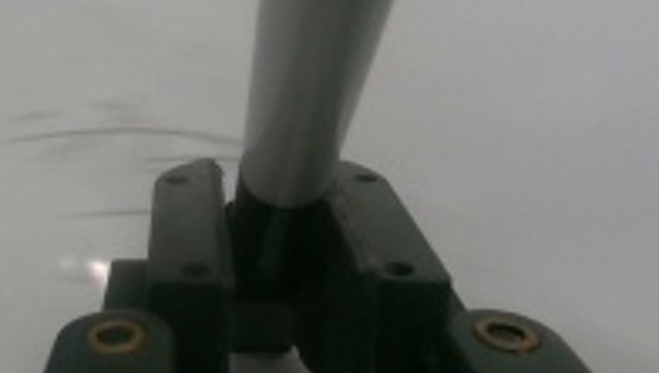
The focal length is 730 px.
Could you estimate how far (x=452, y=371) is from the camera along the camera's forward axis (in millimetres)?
75

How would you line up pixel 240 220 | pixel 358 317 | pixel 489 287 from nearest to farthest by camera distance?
pixel 358 317 < pixel 240 220 < pixel 489 287

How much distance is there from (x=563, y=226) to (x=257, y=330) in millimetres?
93

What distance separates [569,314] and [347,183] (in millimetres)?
89

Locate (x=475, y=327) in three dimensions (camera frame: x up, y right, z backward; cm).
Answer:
(-1.4, 1.4, -7.8)

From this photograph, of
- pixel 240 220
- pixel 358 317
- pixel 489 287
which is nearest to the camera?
pixel 358 317

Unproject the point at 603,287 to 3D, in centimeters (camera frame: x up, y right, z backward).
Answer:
(-2.3, 6.0, -17.7)

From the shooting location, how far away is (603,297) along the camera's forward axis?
17.5 cm

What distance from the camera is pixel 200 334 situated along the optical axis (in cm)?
7.8

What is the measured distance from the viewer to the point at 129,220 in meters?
0.17

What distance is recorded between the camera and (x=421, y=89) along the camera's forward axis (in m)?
0.20

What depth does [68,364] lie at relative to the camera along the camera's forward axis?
6.5 centimetres

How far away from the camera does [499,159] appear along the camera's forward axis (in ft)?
0.63

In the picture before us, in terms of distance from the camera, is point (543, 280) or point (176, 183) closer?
point (176, 183)

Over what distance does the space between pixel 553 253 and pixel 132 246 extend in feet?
0.32

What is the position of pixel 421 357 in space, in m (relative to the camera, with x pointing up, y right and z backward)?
(-0.018, 0.009, -0.081)

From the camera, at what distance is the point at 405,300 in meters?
0.08

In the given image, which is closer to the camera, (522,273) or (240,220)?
(240,220)

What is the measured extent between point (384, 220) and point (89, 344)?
40 millimetres

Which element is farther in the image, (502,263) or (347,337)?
(502,263)

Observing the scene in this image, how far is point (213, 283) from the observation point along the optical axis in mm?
78

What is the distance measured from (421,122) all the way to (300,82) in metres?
0.12
